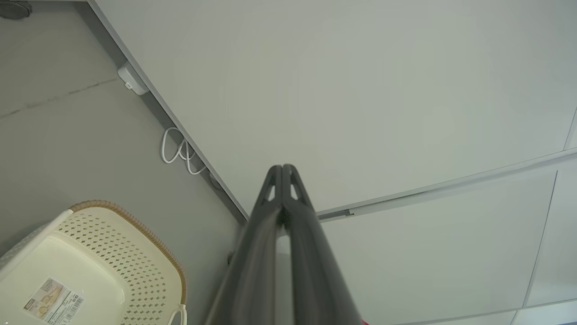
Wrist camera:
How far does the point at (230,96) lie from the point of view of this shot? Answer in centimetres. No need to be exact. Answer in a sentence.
The point at (230,96) appears at a camera distance of 67cm.
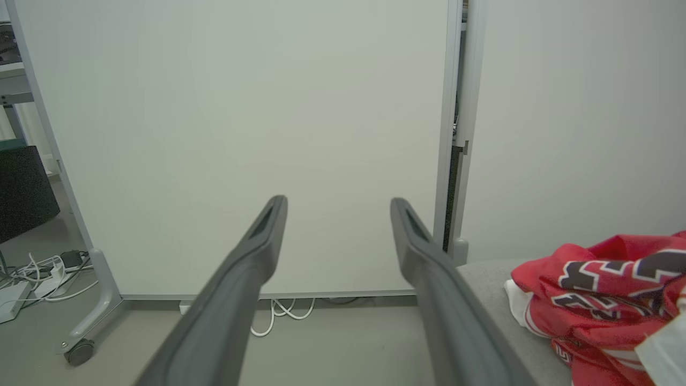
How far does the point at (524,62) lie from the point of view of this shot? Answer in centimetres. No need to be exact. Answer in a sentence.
The point at (524,62) appears at a camera distance of 55cm.
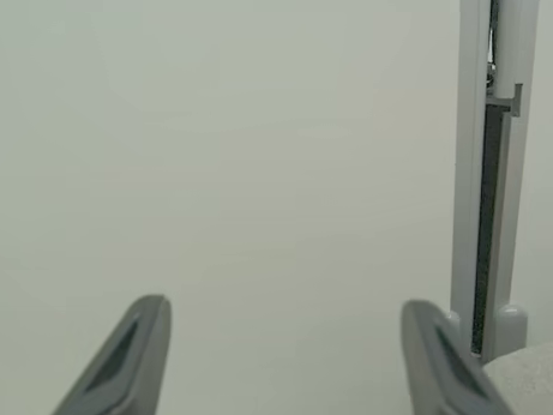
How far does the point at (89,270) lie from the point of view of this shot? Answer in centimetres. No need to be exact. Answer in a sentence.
The point at (89,270) appears at a camera distance of 67cm.
